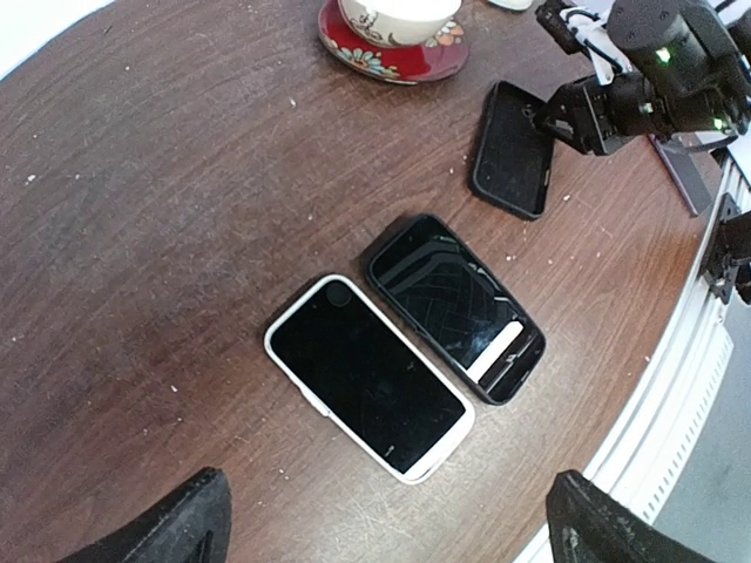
(1) Please provide the x, y, z coordinates, in mm, of the white-rimmed phone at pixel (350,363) in a frame centered at the closed fingertips of the gripper and aligned with the camera (x right, y down, z forward).
Solution: (-25, -6, 172)
